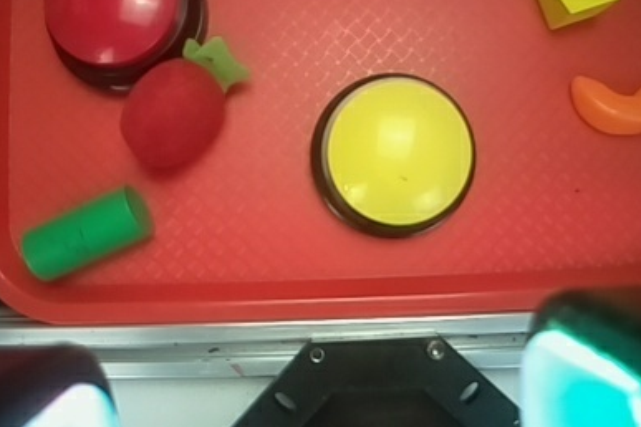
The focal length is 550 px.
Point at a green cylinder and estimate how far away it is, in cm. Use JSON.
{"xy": [88, 232], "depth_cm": 26.3}
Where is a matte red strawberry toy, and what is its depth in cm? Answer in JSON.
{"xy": [173, 111], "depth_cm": 25.7}
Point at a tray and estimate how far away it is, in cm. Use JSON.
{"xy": [322, 275], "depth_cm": 28.8}
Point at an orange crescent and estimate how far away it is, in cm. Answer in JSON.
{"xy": [623, 105], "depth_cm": 28.6}
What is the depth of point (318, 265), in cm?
28.8
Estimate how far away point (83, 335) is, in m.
0.284
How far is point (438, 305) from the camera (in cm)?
27.6
